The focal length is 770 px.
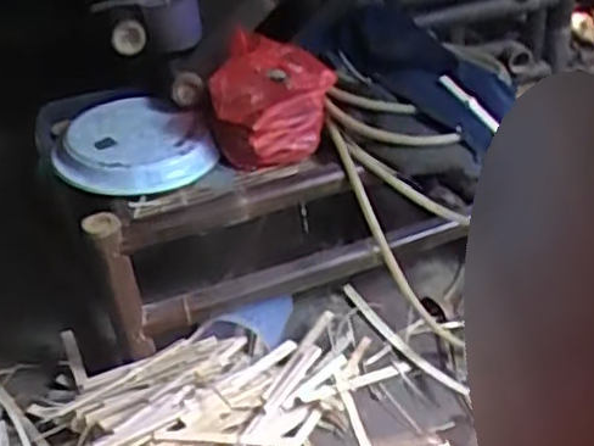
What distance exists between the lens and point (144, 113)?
1568 mm

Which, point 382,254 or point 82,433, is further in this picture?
point 382,254

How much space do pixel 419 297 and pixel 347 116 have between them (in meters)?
0.50

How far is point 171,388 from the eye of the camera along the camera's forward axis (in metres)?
1.51

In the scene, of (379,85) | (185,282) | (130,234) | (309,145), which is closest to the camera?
(130,234)

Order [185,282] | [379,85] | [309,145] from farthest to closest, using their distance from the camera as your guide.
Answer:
[185,282] > [379,85] > [309,145]

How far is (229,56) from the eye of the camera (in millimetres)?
1653

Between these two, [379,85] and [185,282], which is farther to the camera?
[185,282]

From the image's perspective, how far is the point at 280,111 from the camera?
152.4 cm

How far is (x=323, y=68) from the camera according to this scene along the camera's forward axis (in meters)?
1.56

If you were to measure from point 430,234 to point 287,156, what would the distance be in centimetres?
36.9

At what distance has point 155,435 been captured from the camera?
4.828 feet

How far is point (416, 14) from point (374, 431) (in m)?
1.02

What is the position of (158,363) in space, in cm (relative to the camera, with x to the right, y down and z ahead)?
(-28.1, 28.7, 155.3)

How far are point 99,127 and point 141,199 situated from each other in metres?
0.19

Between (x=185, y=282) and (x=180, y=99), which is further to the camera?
(x=185, y=282)

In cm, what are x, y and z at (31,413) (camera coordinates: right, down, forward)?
(-56.6, 40.6, 160.8)

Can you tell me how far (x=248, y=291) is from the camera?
1.62 m

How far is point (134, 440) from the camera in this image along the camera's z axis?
1.46 metres

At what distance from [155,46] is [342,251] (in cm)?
58.2

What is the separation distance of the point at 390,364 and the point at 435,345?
113 mm

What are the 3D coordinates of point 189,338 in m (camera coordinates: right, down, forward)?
(-0.227, 0.243, 1.612)

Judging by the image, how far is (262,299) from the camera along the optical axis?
1.66 meters
